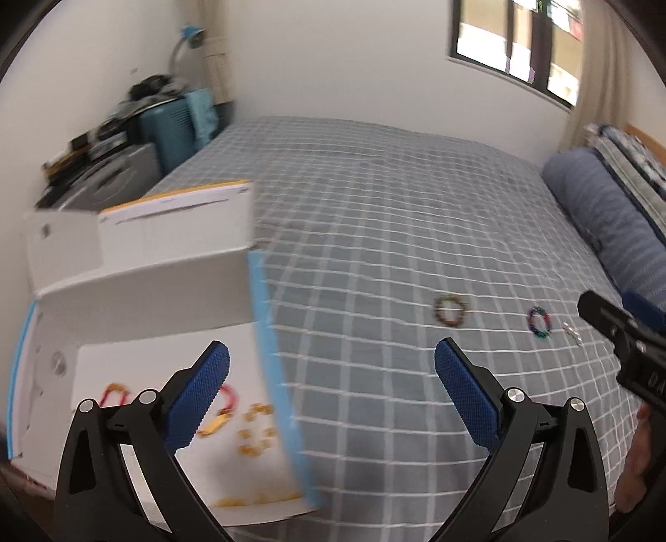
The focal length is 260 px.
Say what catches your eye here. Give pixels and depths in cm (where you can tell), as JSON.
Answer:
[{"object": "brown bead bracelet", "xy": [450, 311]}, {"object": "white cardboard box", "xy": [137, 287], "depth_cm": 22.3}, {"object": "multicoloured bracelet", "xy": [539, 322]}, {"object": "yellow bead bracelet", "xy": [256, 429]}]

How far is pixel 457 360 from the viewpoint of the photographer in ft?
0.293

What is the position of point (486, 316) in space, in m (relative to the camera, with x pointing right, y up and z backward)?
(0.241, -0.066, -0.340)

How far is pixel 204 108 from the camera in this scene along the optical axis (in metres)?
0.802

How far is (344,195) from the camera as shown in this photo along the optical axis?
610 millimetres

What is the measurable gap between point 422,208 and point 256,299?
51.3 centimetres

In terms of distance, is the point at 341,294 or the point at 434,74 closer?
the point at 341,294

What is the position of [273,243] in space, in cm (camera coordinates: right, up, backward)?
(-10.4, 5.5, -45.4)

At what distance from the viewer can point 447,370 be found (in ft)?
0.321

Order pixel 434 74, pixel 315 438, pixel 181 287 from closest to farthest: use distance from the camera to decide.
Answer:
pixel 315 438, pixel 181 287, pixel 434 74

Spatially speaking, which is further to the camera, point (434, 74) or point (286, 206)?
point (434, 74)

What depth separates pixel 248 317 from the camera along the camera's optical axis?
311 mm

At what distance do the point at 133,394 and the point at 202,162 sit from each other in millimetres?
795

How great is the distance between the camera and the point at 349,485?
0.608 ft

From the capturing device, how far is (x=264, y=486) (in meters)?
0.179

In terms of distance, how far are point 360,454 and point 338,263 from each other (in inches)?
11.21

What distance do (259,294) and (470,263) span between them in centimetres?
40.2

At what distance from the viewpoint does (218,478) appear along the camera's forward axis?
176 millimetres
